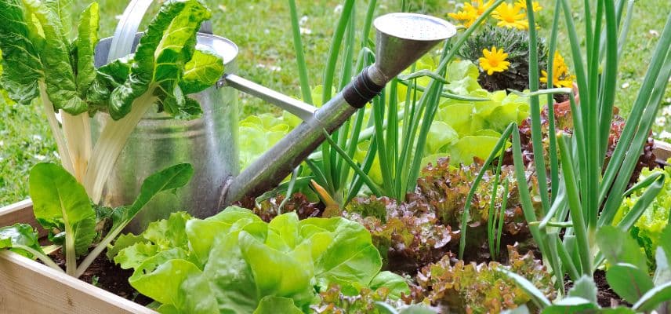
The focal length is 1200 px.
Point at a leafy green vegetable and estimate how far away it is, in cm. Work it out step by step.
Position in the image: (63, 209)
Opposite edges: (41, 163), (84, 253)
Size in pixels = √((84 − 41)² + (253 − 163)²) = 100 px
Real size ≈ 14.1 cm
Depth = focal length × real size ÷ size in pixels = 1200 × 14.1 ÷ 100 = 169.2 cm
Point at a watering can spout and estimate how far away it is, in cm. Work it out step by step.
Position in the image: (343, 105)
Opposite edges: (219, 204), (437, 18)
Size in pixels = √((437 − 219)² + (204 − 18)²) = 287 px
Real size ≈ 41.5 cm
Depth = focal length × real size ÷ size in pixels = 1200 × 41.5 ÷ 287 = 173.5 cm
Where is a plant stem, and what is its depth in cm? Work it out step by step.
Position in the image: (114, 146)
Opposite edges: (87, 191), (150, 86)
Size in pixels = √((150 − 87)² + (191 − 86)²) = 122 px
Real size ≈ 18.0 cm
Depth = focal length × real size ÷ size in pixels = 1200 × 18.0 ÷ 122 = 177.0 cm
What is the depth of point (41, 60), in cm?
169.0
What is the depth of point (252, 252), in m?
1.52
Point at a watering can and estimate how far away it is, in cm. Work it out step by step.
Position in the image: (221, 126)
Opposite edges: (105, 195), (453, 29)
Size in pixels = √((453 − 105)² + (195 − 29)²) = 386 px
Real size ≈ 58.6 cm
Depth = focal length × real size ÷ size in pixels = 1200 × 58.6 ÷ 386 = 182.2 cm
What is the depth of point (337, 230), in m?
1.66
